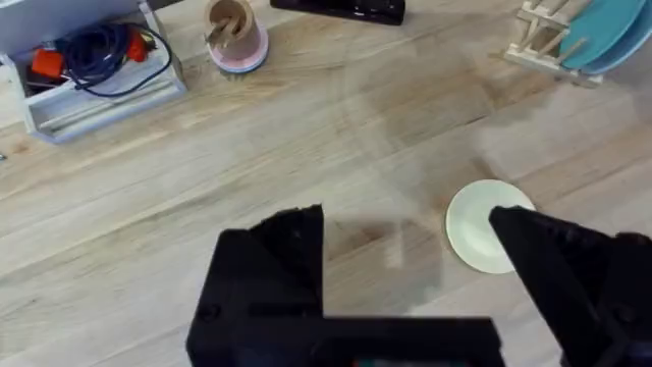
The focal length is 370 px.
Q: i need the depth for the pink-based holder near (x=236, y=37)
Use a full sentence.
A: The depth of the pink-based holder near (x=236, y=37) is 436 mm.
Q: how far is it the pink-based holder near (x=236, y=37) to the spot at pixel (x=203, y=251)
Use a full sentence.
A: Measured point to point, the pink-based holder near (x=236, y=37) and the spot at pixel (x=203, y=251) are 259 mm apart.
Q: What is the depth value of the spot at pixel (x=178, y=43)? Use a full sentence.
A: The distance between the camera and the spot at pixel (x=178, y=43) comes out to 506 mm.
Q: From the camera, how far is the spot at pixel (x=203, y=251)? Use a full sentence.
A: Along the camera's viewing axis, the spot at pixel (x=203, y=251) is 453 mm out.
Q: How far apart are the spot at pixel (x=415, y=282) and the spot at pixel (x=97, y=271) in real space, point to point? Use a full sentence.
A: The actual distance between the spot at pixel (x=415, y=282) and the spot at pixel (x=97, y=271) is close to 384 mm.
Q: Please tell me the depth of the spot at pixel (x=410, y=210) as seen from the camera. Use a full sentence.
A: The distance between the lens and the spot at pixel (x=410, y=210) is 465 mm.
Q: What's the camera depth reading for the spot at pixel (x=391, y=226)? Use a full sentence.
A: Relative to the camera, the spot at pixel (x=391, y=226) sits at a depth of 461 mm.
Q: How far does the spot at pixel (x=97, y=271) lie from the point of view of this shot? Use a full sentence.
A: The spot at pixel (x=97, y=271) has a depth from the camera of 448 mm.
